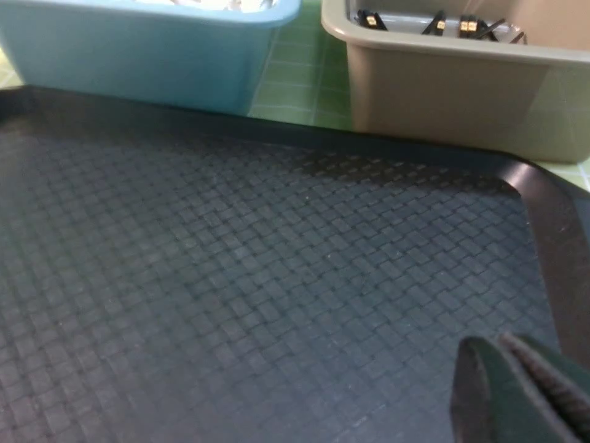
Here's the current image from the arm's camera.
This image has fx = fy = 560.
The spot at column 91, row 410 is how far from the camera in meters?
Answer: 0.235 metres
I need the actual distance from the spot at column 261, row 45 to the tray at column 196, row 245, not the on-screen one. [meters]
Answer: 0.139 metres
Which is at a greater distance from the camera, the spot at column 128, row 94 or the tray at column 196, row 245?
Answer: the spot at column 128, row 94
